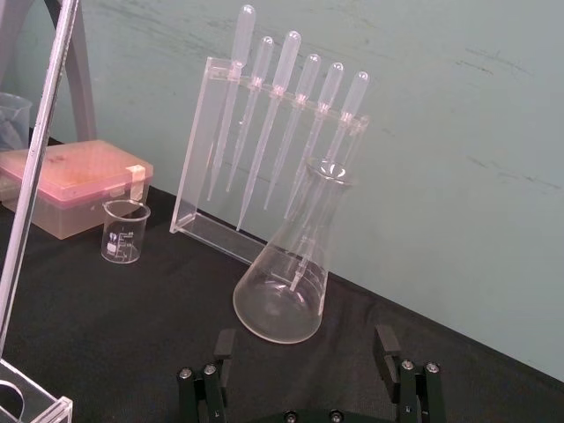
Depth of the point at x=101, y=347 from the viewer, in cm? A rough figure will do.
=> 25 centimeters
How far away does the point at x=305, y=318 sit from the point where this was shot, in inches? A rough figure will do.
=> 12 inches
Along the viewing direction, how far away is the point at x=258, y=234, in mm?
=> 714 millimeters
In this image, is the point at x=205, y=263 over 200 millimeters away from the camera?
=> yes
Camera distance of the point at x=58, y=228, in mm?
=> 322 millimeters
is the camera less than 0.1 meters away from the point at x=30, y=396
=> no
